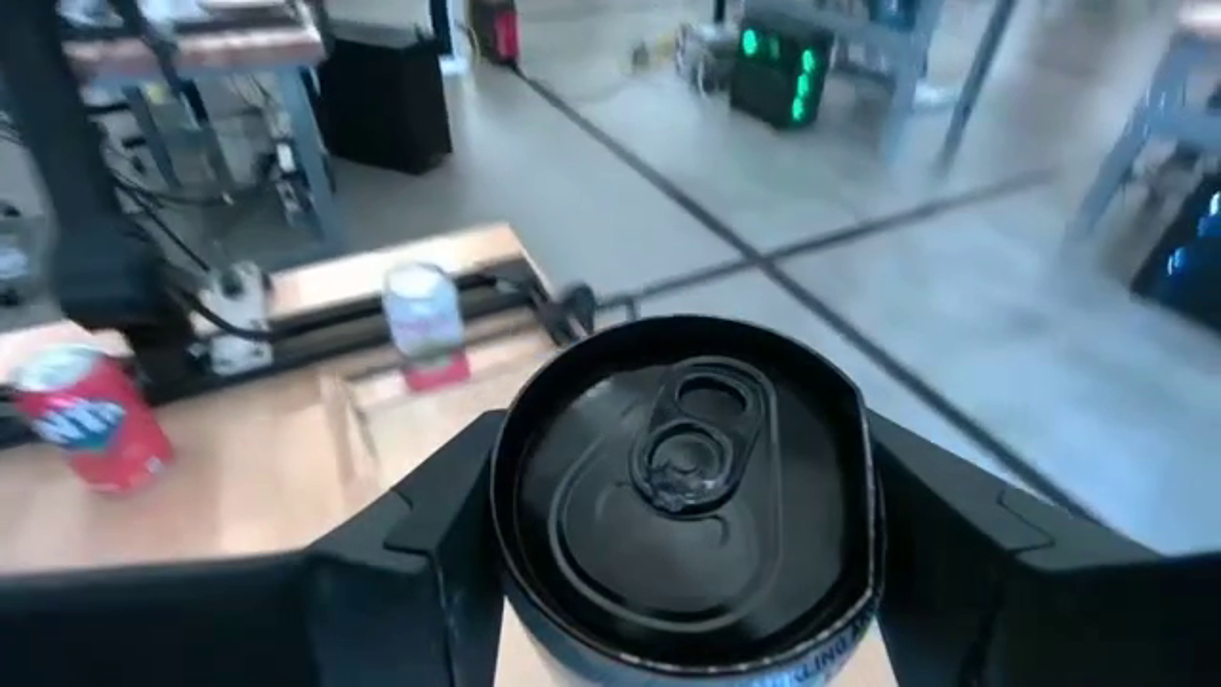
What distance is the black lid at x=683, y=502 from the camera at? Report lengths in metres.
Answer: 0.087
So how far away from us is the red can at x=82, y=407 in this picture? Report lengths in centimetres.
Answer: 46.3
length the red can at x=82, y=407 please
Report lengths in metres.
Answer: 0.130
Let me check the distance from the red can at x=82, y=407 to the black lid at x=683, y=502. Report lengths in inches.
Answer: 21.9
